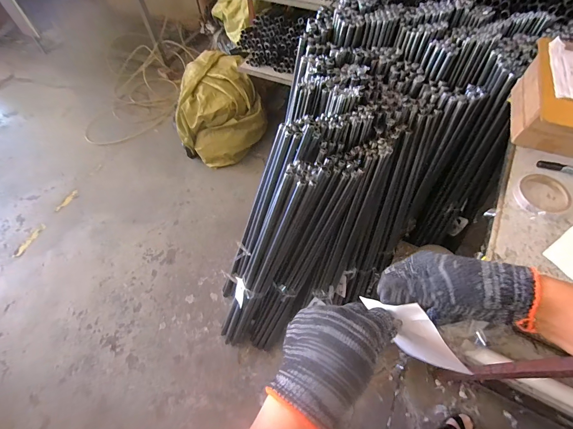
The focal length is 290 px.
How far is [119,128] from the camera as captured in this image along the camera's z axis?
1.92 m

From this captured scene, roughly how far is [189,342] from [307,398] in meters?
1.14

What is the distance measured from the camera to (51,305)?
130.9cm

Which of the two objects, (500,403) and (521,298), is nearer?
(521,298)

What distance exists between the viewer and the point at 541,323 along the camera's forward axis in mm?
248

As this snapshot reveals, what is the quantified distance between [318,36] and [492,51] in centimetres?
50.2

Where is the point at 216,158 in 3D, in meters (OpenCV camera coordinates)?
(-0.391, -0.314, 1.607)

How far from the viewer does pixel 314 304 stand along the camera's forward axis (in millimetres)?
960

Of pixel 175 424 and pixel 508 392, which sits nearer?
pixel 508 392

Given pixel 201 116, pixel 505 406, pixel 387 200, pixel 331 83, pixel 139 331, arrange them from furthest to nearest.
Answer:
pixel 201 116 → pixel 139 331 → pixel 505 406 → pixel 387 200 → pixel 331 83

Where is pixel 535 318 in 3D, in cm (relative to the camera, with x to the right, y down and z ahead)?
(21.6, 9.0, 24.9)

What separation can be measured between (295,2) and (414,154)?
0.75 m

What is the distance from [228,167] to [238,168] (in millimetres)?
57

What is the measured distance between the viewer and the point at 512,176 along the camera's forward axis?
1.967ft

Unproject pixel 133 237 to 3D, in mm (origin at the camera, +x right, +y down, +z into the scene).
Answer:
(-791, 120, 1484)

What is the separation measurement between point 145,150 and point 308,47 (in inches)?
49.28

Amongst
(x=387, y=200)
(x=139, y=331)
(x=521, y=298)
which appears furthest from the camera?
(x=139, y=331)

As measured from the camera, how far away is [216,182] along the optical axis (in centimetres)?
160.0

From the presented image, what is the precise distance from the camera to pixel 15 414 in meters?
1.15

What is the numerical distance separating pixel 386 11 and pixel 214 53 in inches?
40.38

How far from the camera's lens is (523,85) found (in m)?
0.66

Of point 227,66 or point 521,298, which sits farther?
point 227,66

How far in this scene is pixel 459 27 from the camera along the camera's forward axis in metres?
0.85
